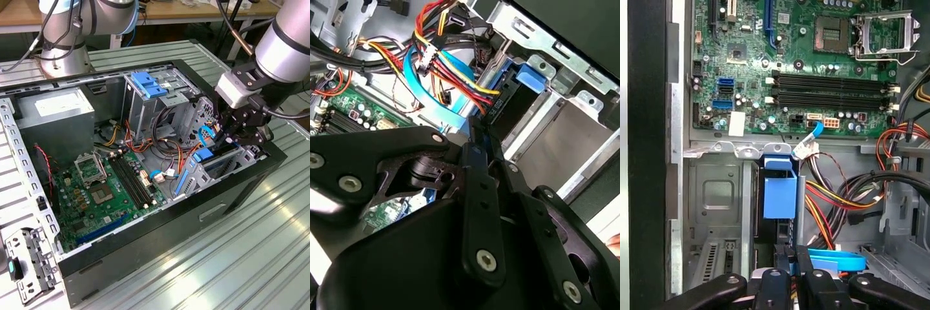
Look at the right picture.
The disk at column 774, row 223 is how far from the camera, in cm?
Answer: 17cm
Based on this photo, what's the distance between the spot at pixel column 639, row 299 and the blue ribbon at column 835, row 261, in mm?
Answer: 121mm
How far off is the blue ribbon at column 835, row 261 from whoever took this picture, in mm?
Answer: 173mm
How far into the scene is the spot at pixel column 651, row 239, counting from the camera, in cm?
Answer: 14cm
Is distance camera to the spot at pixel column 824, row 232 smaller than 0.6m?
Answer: Yep
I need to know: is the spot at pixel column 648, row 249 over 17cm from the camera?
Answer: Nope
